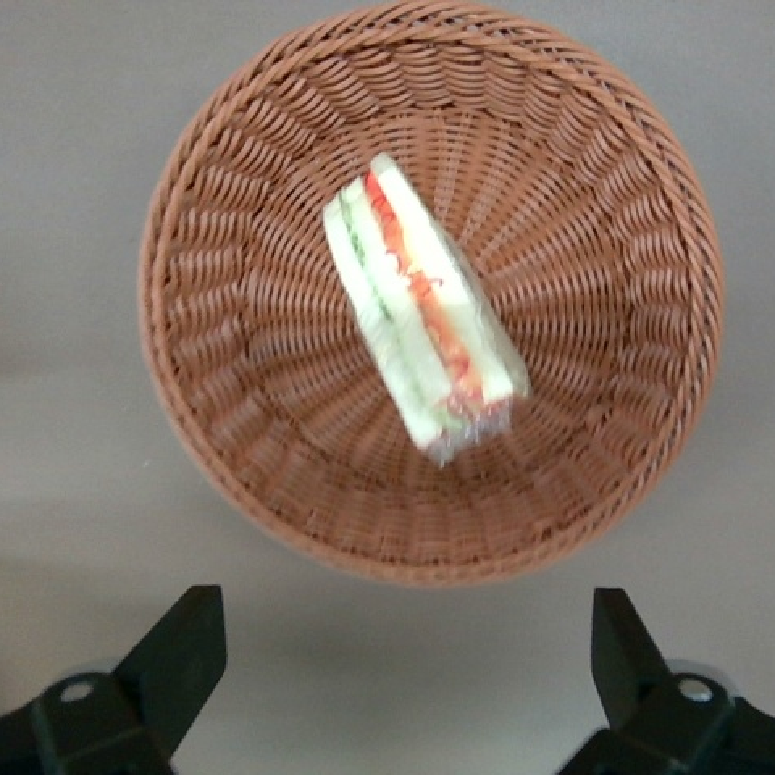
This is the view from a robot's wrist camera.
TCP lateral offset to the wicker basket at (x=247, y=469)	Left: 10.6 cm
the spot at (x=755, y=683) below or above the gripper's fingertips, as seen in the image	Below
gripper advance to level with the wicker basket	18.7 cm
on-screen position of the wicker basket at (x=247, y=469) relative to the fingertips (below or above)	Above
